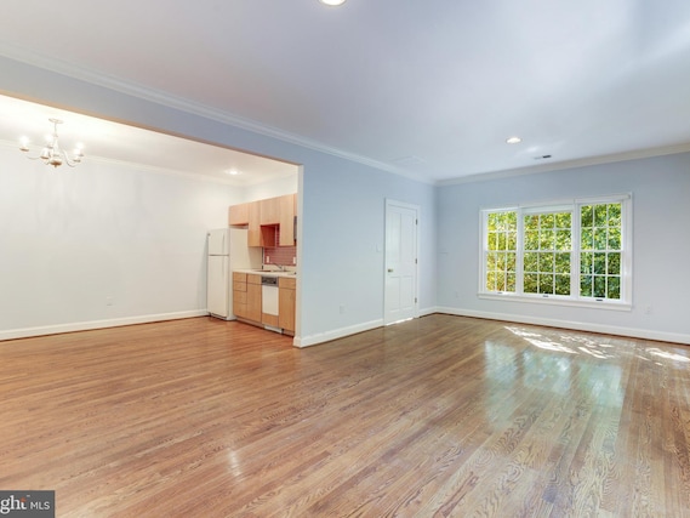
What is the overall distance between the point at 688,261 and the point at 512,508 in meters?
4.87

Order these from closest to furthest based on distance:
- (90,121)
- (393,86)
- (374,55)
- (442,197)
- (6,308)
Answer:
(374,55)
(393,86)
(90,121)
(6,308)
(442,197)

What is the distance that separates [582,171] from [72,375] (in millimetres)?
7146

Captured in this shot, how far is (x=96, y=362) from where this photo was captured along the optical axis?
12.6 feet

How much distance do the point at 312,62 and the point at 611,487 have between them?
3.32 metres

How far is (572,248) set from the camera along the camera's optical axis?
5.32 metres

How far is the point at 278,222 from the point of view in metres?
5.81

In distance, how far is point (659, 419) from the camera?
2.41 metres

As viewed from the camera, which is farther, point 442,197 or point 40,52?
point 442,197

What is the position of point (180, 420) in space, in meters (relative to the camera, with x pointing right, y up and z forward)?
(-1.19, -1.17, 2.50)

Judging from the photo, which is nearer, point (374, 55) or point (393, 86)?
point (374, 55)

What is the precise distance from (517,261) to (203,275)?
5977mm

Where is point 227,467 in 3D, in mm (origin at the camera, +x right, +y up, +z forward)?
(-661, -1179, 1932)

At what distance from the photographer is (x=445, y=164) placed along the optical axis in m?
5.51

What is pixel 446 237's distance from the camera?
6.78 meters

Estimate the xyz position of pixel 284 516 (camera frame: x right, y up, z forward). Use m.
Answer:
(-0.28, -1.19, 1.57)

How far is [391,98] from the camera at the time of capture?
3215 millimetres

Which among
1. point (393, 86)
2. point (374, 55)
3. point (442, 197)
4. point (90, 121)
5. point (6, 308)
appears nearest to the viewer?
point (374, 55)

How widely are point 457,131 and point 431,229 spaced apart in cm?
292

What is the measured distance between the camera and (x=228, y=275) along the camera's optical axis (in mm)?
6326

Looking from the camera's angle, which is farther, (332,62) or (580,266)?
(580,266)

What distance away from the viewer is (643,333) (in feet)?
15.3

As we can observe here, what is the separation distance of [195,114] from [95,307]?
12.8 ft
